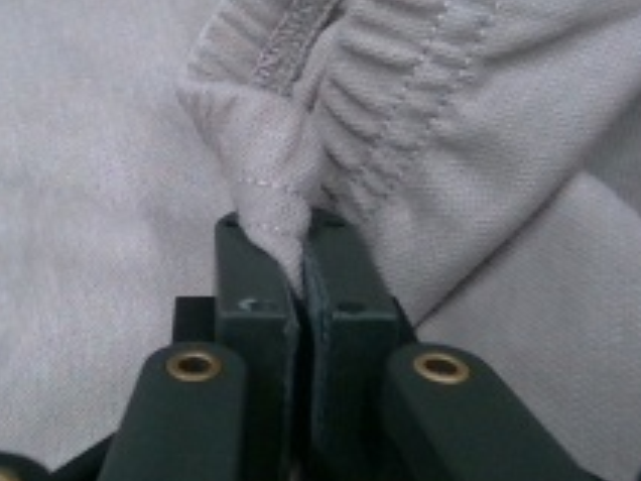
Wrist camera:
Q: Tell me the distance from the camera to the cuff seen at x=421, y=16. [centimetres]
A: About 8.8 cm
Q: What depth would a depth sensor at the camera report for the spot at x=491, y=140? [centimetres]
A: About 9.1 cm
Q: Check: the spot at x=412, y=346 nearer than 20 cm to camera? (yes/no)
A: Yes
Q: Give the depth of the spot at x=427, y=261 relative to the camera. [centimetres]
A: About 9.4 cm
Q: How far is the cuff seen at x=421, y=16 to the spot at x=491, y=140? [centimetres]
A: About 1.9 cm
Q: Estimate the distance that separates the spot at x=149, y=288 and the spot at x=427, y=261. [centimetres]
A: About 4.1 cm
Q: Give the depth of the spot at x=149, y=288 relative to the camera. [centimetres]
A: About 9.8 cm
